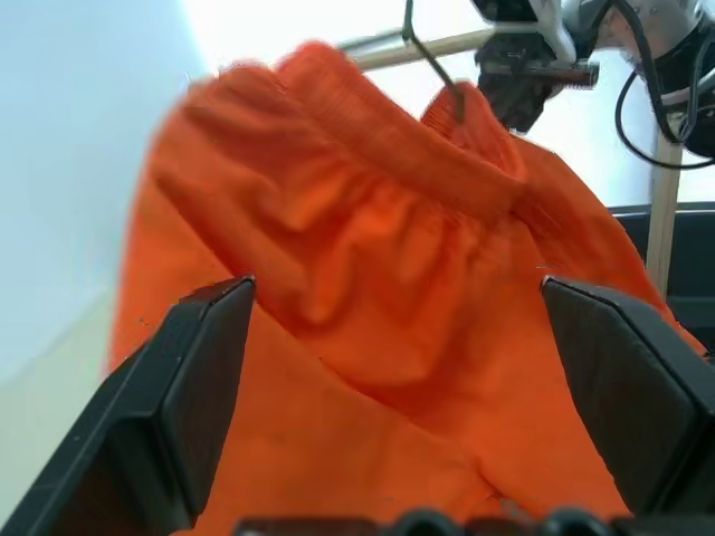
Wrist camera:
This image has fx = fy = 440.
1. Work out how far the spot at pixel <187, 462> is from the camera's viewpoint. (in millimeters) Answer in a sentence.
Along the camera's viewing axis, the spot at pixel <187, 462> is 67 mm out.
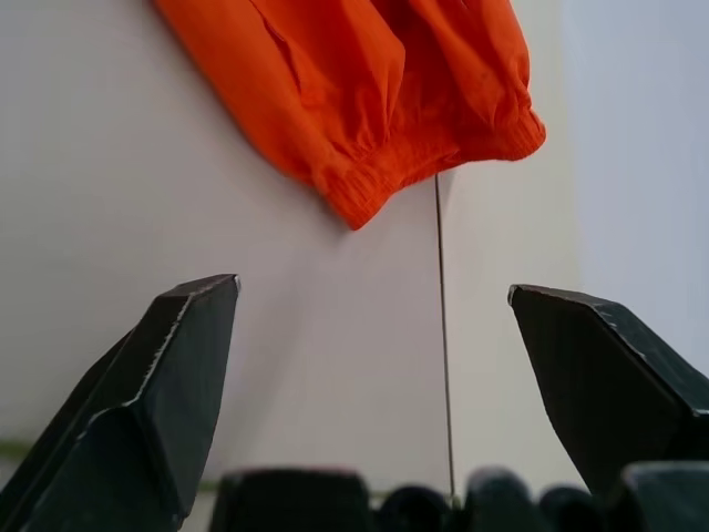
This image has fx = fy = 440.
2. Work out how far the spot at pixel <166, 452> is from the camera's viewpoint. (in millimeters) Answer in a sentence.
Along the camera's viewing axis, the spot at pixel <166, 452> is 61 mm out.
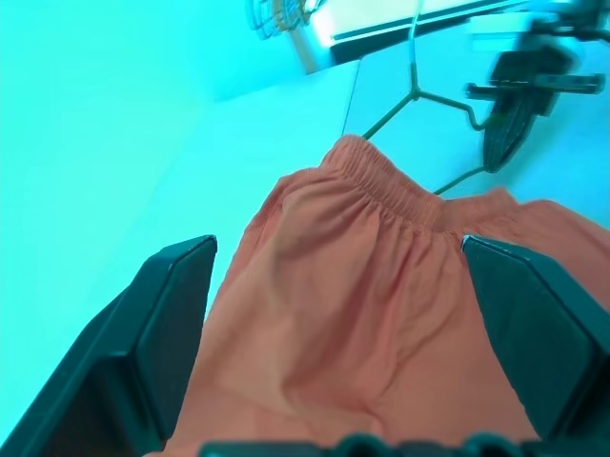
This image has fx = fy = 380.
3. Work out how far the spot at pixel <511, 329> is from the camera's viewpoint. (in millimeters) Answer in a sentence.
Along the camera's viewing axis, the spot at pixel <511, 329> is 83 mm out.
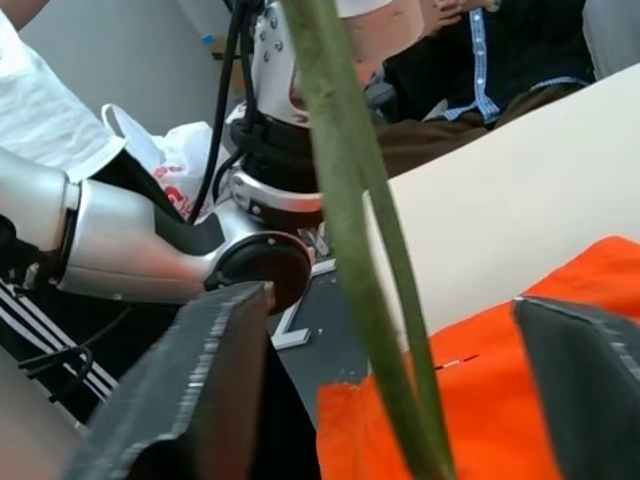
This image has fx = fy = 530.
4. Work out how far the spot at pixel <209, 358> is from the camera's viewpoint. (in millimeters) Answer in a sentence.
Along the camera's viewing axis, the spot at pixel <209, 358> is 68 mm out.
